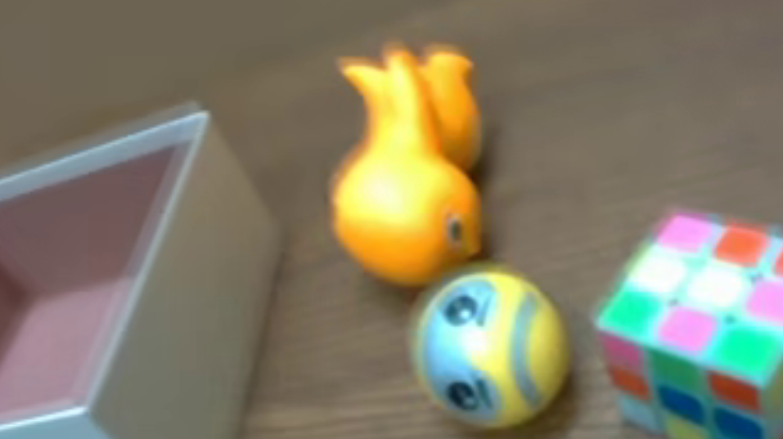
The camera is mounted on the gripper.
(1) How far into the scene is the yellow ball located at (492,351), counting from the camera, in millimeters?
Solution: 277 millimeters
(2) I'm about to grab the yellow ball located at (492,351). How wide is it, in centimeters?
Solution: 5.9 centimeters
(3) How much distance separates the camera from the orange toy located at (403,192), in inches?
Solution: 14.0 inches
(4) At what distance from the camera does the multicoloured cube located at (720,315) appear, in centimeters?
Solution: 24.2 centimeters
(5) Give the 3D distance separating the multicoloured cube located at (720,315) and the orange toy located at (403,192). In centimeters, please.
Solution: 15.3 centimeters
